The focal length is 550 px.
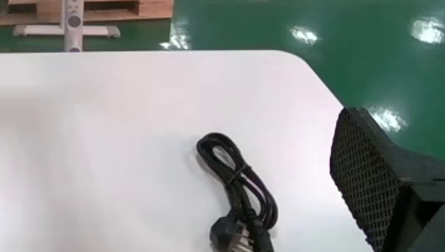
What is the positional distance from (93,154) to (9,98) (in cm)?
17.8

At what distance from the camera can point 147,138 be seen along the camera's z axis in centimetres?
71.3

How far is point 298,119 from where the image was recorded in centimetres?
78.0

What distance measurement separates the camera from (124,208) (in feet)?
2.00

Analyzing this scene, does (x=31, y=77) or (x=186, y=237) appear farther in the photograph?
(x=31, y=77)

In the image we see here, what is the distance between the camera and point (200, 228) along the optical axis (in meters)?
0.60

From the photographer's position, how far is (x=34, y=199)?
1.970 ft

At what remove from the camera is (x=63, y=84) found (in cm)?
78.9

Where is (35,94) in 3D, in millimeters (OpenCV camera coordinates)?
(-271, -45, 762)

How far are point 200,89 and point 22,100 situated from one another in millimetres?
260

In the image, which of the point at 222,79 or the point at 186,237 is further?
the point at 222,79

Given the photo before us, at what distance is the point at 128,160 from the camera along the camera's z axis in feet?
2.21

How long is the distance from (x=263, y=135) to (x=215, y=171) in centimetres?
10.7

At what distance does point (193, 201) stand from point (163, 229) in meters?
0.06

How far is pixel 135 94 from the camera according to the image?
2.581ft

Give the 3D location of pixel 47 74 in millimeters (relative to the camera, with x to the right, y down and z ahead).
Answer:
(-271, -79, 811)

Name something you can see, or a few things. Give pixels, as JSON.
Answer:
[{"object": "coiled black power cord", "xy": [241, 203]}]
